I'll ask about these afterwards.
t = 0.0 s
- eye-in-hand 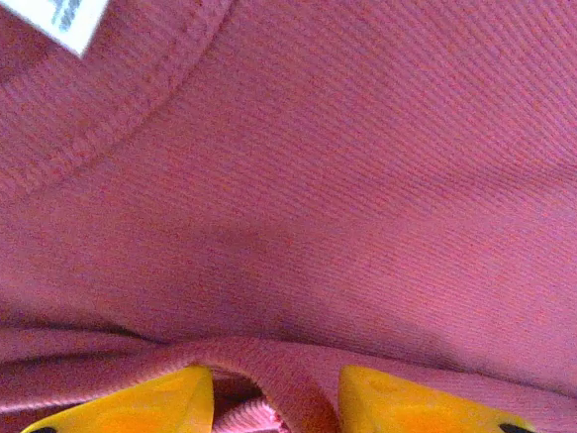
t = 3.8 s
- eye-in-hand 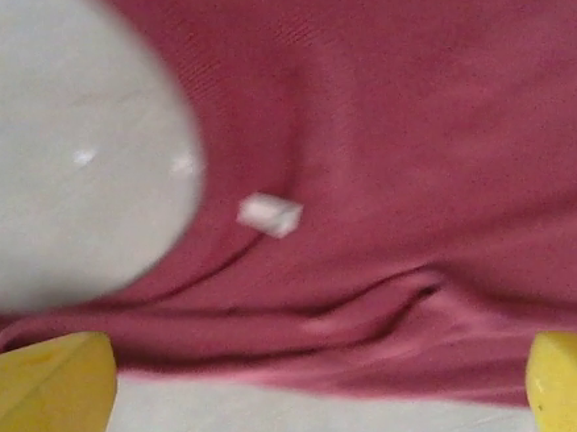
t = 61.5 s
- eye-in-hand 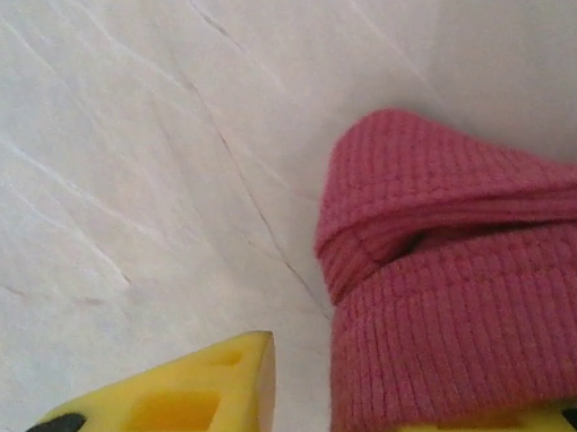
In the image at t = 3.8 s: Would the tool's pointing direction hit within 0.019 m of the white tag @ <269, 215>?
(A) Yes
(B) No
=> (B)
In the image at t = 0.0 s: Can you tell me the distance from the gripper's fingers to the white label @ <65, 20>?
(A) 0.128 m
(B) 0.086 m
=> (B)
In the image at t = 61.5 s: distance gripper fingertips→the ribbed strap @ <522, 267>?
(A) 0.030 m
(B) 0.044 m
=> (B)
